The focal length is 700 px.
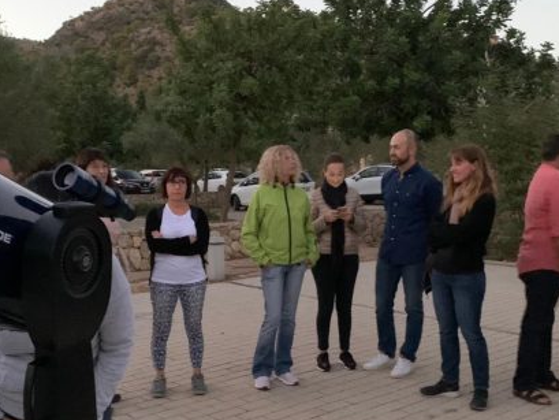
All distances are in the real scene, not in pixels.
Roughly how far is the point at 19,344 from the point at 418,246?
12.7 feet

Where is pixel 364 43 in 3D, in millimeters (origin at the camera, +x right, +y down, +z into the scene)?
(2059, -4055, 17524)

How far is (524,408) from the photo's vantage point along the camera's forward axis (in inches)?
189

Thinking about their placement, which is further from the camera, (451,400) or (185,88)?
(185,88)

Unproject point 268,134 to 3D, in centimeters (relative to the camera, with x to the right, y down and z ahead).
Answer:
(-26, -169, 1599)

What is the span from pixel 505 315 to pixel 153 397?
14.7 ft

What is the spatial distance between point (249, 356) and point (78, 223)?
16.3 ft

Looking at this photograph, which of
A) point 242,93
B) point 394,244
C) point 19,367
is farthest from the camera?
point 242,93

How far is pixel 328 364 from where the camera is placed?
5703mm

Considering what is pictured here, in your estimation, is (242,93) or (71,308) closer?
(71,308)

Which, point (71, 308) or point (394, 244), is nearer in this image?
point (71, 308)

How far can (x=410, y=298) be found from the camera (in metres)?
5.50

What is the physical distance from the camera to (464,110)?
13283 millimetres

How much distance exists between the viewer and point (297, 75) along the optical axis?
51.2 ft

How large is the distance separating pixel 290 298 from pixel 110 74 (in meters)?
41.6

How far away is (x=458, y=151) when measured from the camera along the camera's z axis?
15.9 ft

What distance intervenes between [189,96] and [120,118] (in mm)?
25162

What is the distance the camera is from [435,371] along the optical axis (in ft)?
18.6

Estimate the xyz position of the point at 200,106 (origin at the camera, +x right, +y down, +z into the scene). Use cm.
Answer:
(-175, -227, 1549)

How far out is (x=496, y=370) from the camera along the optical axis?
18.8ft

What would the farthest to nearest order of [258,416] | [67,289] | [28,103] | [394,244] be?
[28,103]
[394,244]
[258,416]
[67,289]

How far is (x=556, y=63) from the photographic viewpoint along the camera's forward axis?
1748 cm

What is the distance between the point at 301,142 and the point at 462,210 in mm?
24422
